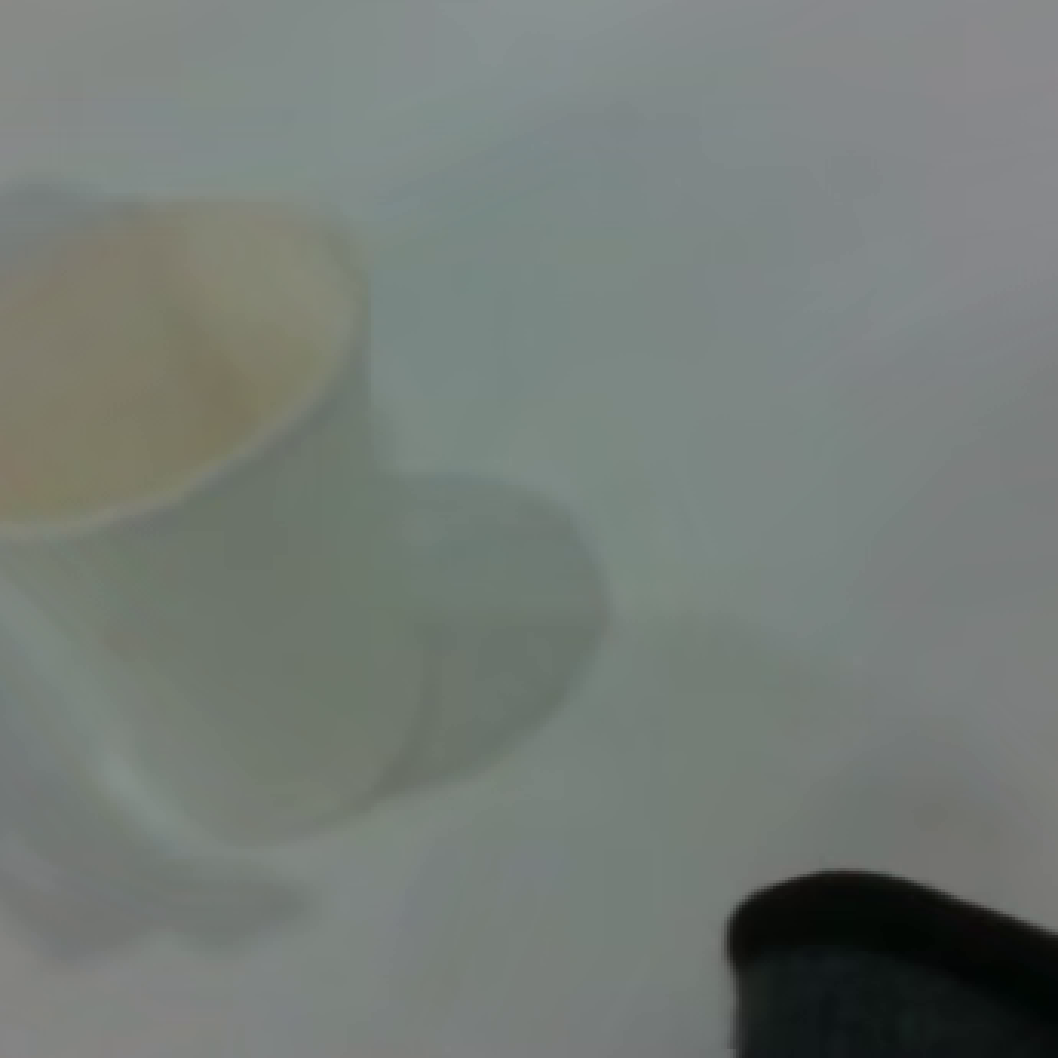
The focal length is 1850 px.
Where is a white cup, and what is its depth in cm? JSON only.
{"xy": [207, 608], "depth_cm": 25.5}
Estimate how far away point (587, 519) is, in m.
0.334
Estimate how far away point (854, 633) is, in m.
0.302
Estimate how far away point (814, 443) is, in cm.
33.3
